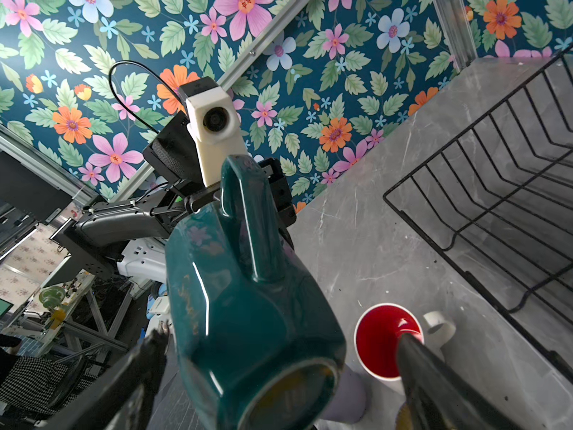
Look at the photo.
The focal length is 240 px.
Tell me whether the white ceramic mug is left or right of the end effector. right
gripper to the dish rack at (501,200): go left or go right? right
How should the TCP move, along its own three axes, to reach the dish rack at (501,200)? 34.7 cm to the right, then 7.1 cm down, then 27.0 cm forward
